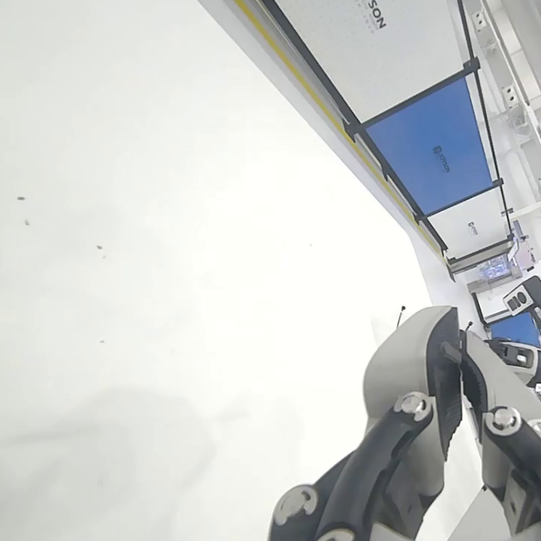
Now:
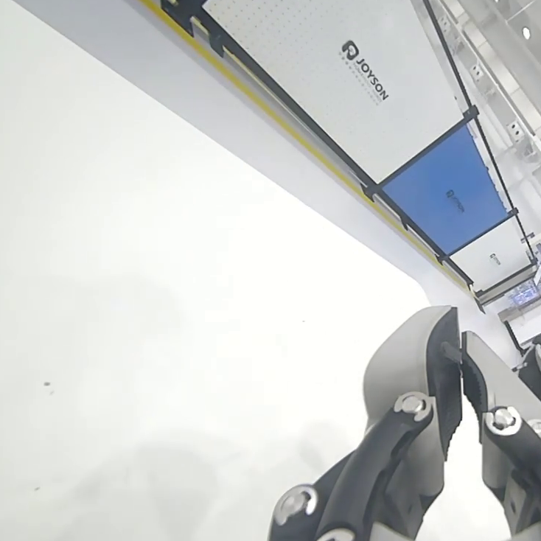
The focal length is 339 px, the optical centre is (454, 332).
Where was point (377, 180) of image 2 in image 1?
[361, 119]
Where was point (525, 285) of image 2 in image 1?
[497, 260]
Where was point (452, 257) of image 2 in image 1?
[430, 218]
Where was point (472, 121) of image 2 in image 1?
[471, 75]
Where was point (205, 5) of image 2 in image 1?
out of view
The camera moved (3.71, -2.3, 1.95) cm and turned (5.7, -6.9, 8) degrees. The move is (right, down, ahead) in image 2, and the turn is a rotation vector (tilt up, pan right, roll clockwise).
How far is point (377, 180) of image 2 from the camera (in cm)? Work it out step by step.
Same point in image 1: (361, 119)
Lens distortion: small
With the camera's turn undone = (361, 119) rotated by (-5.7, 6.9, -8) degrees = (383, 179)
Shift in x = 383 - 377 = 6 px, too small to triangulate
Estimated depth ≈ 234.6 cm
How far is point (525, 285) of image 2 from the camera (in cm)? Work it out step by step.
Same point in image 1: (497, 260)
Lens distortion: small
With the camera's turn undone = (497, 260) rotated by (-5.7, 6.9, -8) degrees = (530, 285)
Shift in x = 530 - 525 = 5 px, too small to triangulate
Estimated depth ≈ 411.8 cm
